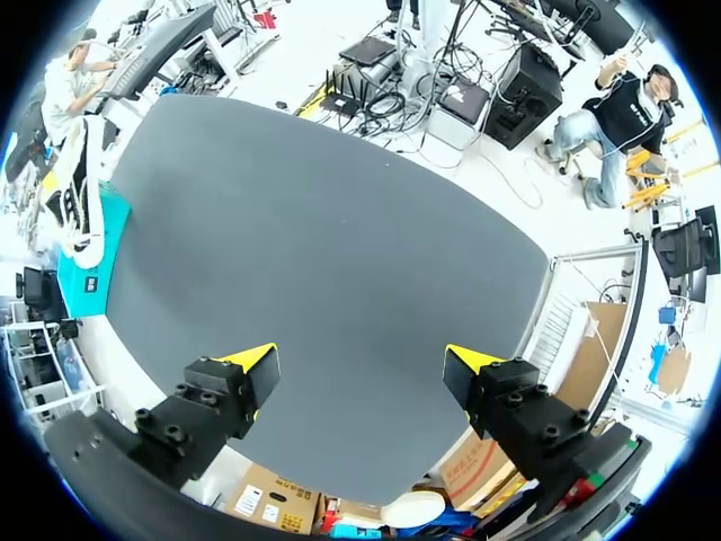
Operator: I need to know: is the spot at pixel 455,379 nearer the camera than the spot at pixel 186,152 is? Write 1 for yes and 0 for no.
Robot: 1
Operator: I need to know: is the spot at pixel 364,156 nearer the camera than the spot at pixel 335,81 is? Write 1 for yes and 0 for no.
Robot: 1
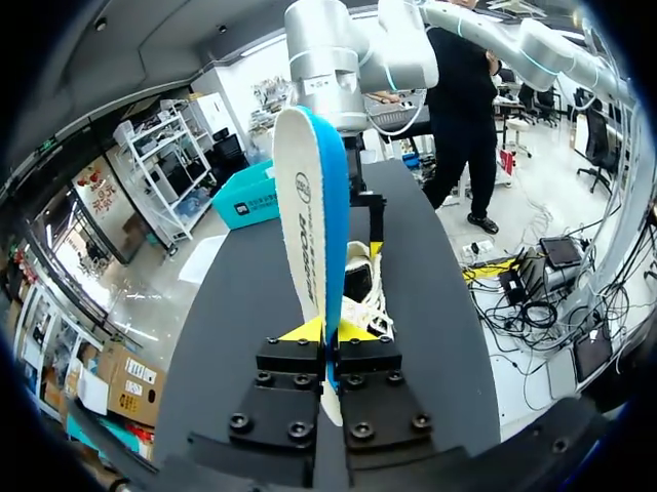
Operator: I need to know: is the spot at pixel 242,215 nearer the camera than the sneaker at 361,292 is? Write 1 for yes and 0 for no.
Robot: 0
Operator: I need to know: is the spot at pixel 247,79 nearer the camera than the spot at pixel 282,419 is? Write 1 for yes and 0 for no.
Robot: 0
